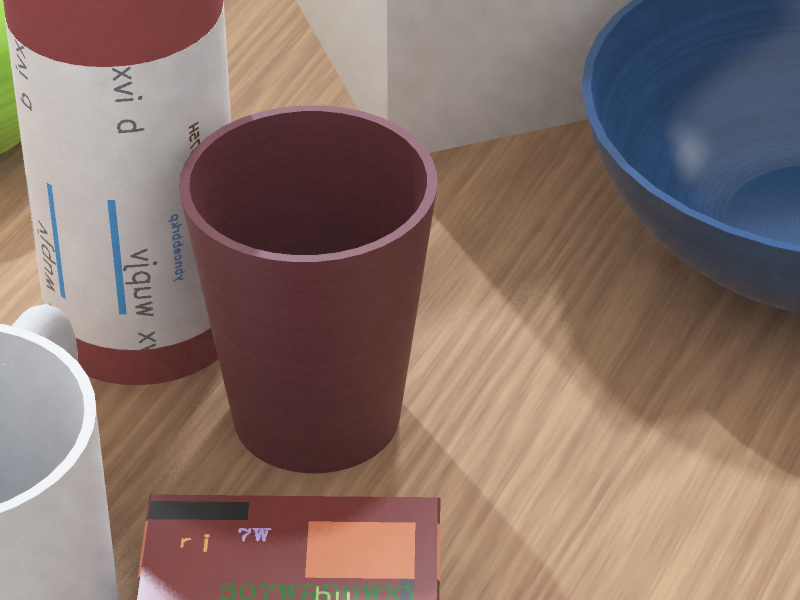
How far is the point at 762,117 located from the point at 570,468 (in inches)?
7.20

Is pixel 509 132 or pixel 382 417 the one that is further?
pixel 509 132

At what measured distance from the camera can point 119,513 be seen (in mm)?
708

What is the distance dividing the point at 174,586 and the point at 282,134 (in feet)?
0.474

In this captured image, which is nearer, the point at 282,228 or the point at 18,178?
the point at 282,228

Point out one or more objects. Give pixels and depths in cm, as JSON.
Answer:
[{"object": "cup", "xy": [311, 313], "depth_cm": 66.8}]

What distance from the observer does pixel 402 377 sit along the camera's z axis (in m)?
0.715

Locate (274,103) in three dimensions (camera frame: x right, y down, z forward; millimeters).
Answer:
(-46, -72, 869)

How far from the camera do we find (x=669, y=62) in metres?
0.827

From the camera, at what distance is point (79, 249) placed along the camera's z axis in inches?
28.32

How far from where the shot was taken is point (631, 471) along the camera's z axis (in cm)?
72.1

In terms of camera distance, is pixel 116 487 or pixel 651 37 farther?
pixel 651 37

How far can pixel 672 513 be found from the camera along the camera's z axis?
27.83 inches

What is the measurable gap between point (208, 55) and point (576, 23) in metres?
0.186

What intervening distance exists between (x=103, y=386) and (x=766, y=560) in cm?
21.6

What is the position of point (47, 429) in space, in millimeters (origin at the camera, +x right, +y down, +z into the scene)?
(-99, 36, 661)

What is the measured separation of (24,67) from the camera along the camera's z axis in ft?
2.254

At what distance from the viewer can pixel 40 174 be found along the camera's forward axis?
711 millimetres
